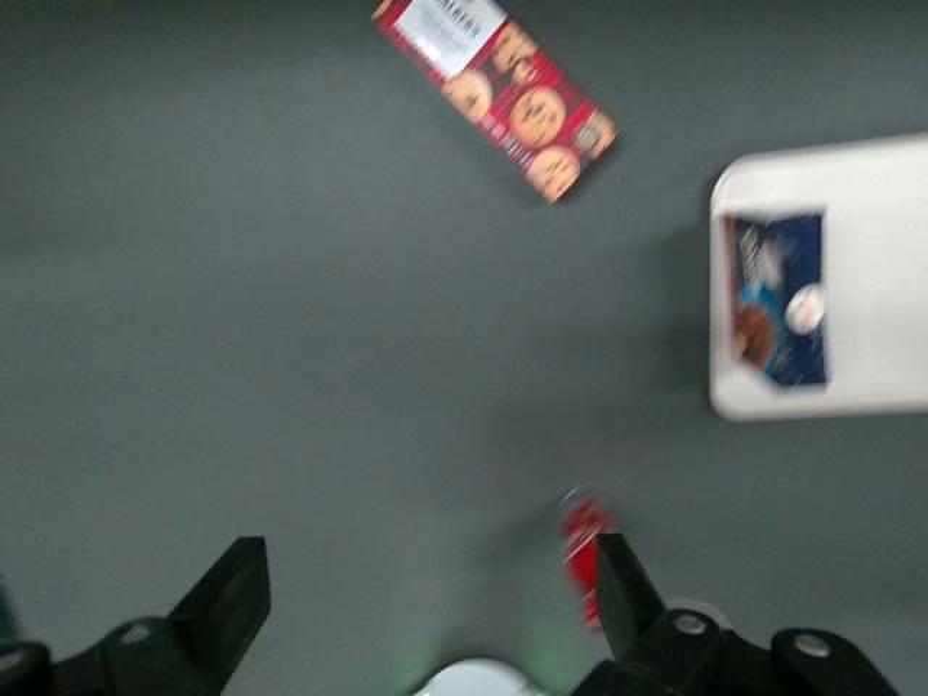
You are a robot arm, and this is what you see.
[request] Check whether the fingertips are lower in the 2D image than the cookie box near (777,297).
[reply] Yes.
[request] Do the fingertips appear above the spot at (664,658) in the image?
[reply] Yes.
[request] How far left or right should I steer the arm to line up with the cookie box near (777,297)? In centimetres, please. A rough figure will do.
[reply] For the cookie box near (777,297): 27 centimetres to the right.
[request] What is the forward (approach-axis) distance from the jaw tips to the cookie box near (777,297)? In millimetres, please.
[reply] About 310 millimetres, forward only.
